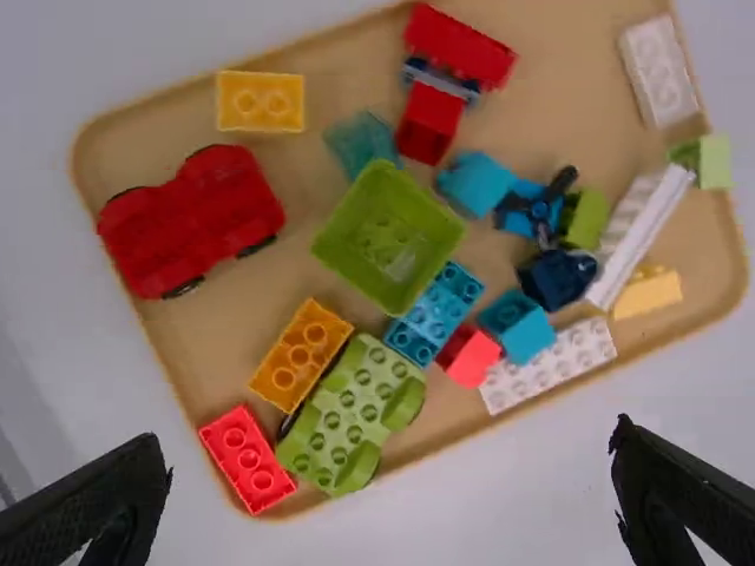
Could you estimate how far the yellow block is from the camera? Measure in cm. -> I'd say 25.8 centimetres.
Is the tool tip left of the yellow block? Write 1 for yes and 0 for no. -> 0
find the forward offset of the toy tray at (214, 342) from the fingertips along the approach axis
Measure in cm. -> Looks like 17.2 centimetres.
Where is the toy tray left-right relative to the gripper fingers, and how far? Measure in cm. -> Looks like 10.9 centimetres to the left.
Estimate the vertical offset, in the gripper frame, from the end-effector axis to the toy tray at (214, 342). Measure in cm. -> Move the gripper 8.4 centimetres down.
